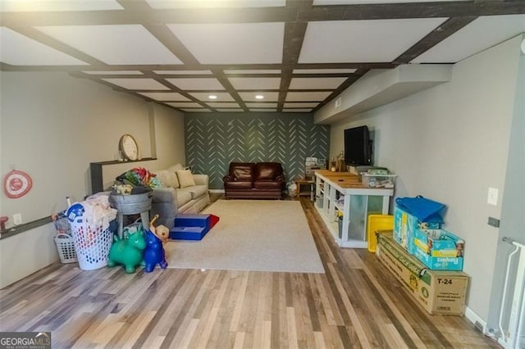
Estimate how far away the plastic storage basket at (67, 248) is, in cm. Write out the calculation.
Edges: (61, 233), (68, 263)
Actual size ≈ 36.0 cm
Size in the image = √((68 - 61)² + (263 - 233)²) = 31 px
Focal length ≈ 260 px
Depth = focal length × actual size / size in the image = 260 × 36.0 / 31 = 301.9 cm
